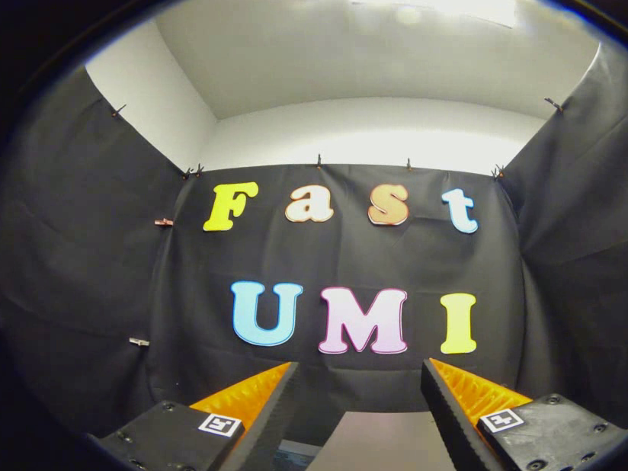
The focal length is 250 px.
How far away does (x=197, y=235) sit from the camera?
1.213 m

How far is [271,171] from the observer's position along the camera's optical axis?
1.382 meters

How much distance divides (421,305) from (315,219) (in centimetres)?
64.9

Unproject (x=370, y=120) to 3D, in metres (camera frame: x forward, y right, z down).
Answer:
(2.079, 0.465, -1.261)

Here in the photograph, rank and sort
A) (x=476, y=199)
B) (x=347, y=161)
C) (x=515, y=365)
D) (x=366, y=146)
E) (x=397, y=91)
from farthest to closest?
(x=397, y=91) → (x=366, y=146) → (x=347, y=161) → (x=476, y=199) → (x=515, y=365)

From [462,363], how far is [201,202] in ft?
5.208

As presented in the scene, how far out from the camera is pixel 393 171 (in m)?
1.275

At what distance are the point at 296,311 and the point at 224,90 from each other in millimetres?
2696

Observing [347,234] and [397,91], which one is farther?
[397,91]

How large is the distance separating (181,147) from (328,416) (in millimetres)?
2648

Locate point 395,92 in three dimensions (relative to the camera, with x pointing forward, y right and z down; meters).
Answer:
(2.126, 0.746, -1.766)

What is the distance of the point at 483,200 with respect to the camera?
42.90 inches

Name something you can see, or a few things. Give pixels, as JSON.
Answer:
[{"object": "washer", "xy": [378, 450]}]

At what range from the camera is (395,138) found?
1.884 meters

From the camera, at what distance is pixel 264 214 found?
4.029 ft

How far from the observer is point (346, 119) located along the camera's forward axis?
7.017 ft

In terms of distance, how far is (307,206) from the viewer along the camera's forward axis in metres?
1.221

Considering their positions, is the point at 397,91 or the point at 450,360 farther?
the point at 397,91
